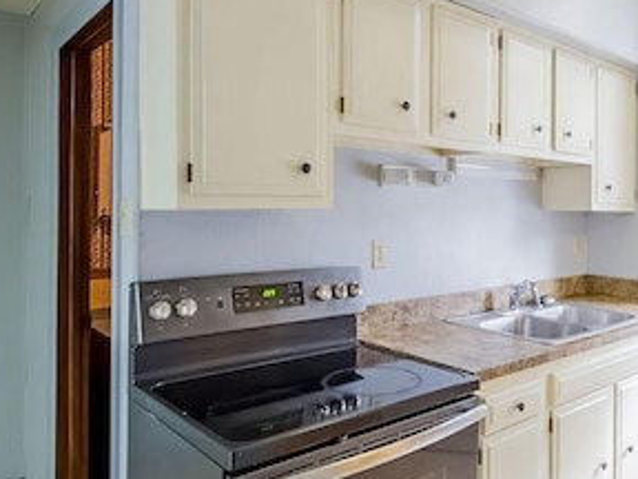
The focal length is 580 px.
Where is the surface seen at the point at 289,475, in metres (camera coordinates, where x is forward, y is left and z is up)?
(1.28, 0.05, -0.49)

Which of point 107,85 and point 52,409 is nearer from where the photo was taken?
point 52,409

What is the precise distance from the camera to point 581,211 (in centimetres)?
290

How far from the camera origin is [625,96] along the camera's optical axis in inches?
113

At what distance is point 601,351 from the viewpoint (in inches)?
84.6

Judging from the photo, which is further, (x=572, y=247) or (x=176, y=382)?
(x=572, y=247)

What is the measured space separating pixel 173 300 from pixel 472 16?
148cm

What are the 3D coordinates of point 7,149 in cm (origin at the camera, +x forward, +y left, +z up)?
(327, 151, 47)

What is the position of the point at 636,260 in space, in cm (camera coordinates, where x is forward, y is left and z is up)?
(297, -178, -12)

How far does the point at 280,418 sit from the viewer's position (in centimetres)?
139

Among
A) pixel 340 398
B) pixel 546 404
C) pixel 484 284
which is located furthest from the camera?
pixel 484 284

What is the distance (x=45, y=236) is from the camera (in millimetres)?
2934

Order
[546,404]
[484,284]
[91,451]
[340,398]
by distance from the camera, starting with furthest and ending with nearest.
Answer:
[91,451], [484,284], [546,404], [340,398]

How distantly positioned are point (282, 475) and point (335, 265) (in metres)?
1.03

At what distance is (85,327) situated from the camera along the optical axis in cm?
280

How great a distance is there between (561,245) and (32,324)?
274cm

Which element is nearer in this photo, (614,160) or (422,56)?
(422,56)

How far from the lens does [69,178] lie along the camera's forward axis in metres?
2.71

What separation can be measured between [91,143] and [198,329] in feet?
4.45

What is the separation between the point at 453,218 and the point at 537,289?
0.74 meters

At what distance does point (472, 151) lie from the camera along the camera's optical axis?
2247 millimetres

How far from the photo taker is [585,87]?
261 cm

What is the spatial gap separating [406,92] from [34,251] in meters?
2.09
